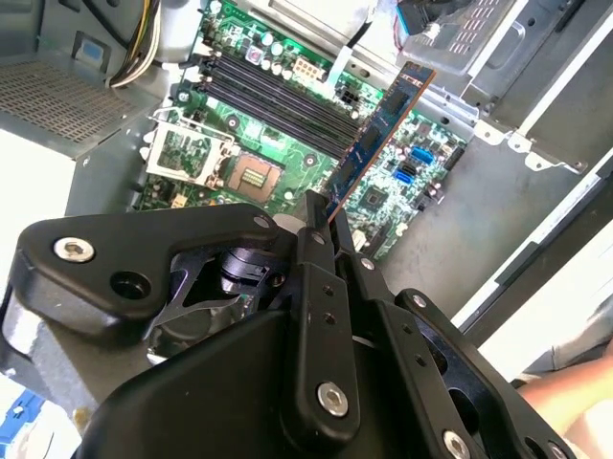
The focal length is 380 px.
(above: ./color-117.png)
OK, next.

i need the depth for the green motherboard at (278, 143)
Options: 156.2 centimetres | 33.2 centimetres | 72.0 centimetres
33.2 centimetres
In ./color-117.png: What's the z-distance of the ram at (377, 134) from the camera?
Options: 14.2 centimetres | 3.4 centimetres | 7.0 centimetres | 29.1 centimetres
14.2 centimetres
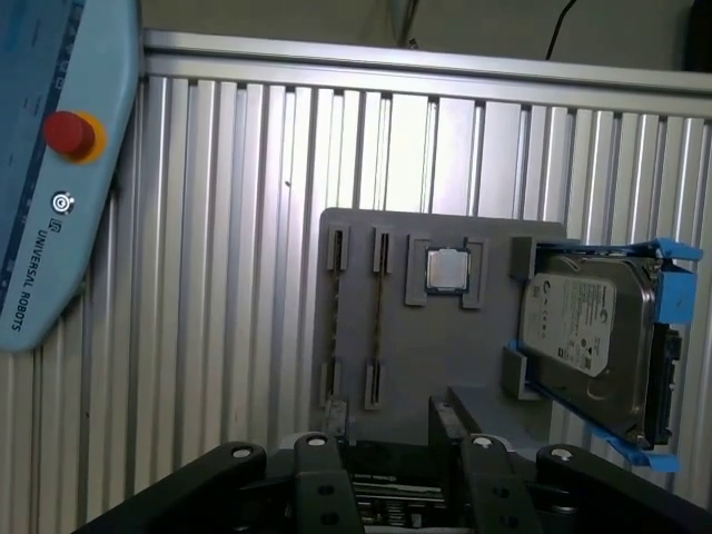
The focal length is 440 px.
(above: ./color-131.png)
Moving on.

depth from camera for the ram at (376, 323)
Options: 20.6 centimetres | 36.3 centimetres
36.3 centimetres
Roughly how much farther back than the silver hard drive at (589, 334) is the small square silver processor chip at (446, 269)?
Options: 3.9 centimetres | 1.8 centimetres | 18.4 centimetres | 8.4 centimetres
8.4 centimetres
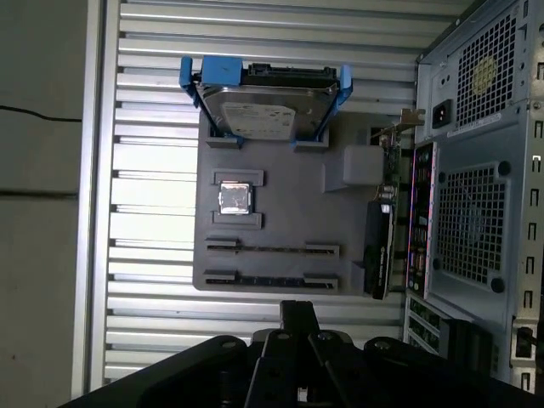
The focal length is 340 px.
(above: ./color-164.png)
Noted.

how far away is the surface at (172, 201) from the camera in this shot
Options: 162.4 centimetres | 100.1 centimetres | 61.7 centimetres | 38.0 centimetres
38.0 centimetres
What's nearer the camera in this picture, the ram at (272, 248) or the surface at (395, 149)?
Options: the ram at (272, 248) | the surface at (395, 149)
the surface at (395, 149)
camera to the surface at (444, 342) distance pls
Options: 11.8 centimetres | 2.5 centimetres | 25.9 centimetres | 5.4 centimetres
25.9 centimetres
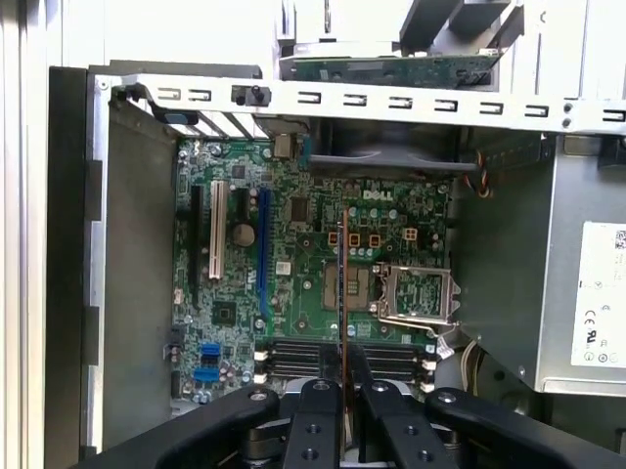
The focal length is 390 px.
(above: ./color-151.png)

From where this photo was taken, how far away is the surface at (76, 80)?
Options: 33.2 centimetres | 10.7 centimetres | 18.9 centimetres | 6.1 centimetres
18.9 centimetres
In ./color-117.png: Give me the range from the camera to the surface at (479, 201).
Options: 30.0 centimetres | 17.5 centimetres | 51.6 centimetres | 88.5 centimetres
30.0 centimetres
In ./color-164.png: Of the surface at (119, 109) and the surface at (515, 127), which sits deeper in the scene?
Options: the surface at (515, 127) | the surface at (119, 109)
the surface at (119, 109)
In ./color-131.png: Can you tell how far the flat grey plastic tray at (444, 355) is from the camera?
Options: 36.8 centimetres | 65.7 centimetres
36.8 centimetres
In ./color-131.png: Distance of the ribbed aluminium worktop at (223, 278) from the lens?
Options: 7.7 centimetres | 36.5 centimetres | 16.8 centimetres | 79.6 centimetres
36.5 centimetres
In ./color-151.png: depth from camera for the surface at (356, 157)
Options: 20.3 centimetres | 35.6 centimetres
20.3 centimetres
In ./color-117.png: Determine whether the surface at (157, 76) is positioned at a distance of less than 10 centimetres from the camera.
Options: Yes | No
No
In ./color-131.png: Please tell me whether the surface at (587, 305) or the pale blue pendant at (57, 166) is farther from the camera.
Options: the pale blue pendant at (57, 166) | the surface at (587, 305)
the pale blue pendant at (57, 166)
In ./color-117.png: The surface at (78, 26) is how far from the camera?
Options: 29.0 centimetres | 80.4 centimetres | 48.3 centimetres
29.0 centimetres
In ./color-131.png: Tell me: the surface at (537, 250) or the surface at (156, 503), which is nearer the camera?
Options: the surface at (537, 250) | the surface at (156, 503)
the surface at (156, 503)
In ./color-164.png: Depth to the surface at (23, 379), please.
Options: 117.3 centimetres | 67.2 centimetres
117.3 centimetres
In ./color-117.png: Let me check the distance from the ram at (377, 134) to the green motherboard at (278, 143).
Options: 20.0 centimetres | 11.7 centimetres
20.0 centimetres
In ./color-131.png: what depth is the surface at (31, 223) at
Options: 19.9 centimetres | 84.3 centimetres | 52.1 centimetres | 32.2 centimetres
32.2 centimetres
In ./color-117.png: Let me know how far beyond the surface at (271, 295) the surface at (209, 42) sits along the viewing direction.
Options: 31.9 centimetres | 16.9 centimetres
16.9 centimetres
